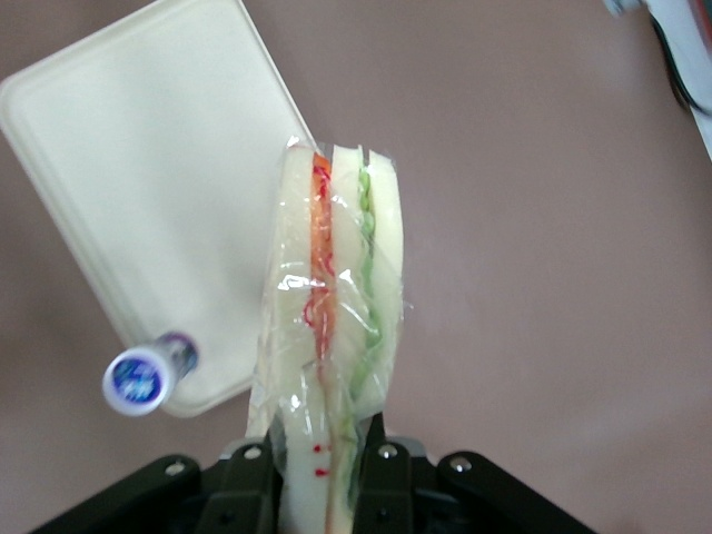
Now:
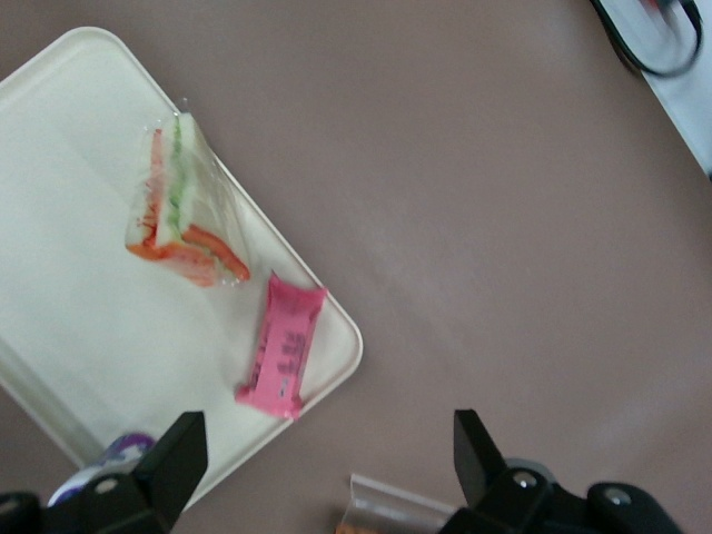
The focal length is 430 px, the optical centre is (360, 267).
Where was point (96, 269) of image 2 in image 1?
[175, 186]
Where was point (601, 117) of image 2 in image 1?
[644, 141]
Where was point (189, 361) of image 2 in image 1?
[238, 281]
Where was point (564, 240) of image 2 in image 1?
[587, 245]
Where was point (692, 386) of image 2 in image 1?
[677, 401]
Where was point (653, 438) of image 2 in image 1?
[631, 440]
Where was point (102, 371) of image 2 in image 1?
[163, 274]
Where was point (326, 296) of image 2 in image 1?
hidden
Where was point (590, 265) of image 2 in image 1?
[606, 272]
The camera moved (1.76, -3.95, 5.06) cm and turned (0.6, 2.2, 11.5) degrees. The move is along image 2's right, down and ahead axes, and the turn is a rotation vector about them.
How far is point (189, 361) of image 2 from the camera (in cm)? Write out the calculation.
Match in image 1: (238, 281)
Lens distortion: small
Without the rotation = (238, 281) rotated by (-0.6, -2.2, -11.5) degrees = (226, 312)
Parallax in y = 312 - 361 = -49 px
Pixels from centre = 312 - 267 = 45 px
Depth = (focal length × move down - pixels from centre × move ahead) / parallax = (430 × (-3.95) - 45 × 5.06) / (-49) = (-1698.5 - 227.7) / (-49) = -1926.2 / (-49) = 39.3 cm
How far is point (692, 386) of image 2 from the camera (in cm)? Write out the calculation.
Match in image 1: (677, 401)
Lens distortion: small
Without the rotation = (677, 401) rotated by (-0.6, -2.2, -11.5) degrees = (673, 339)
Parallax in y = 339 - 386 = -47 px
Pixels from centre = 339 - 267 = 72 px
Depth = (focal length × move down - pixels from centre × move ahead) / parallax = (430 × (-3.95) - 72 × 5.06) / (-47) = (-1698.5 - 364.32) / (-47) = -2062.82 / (-47) = 43.9 cm
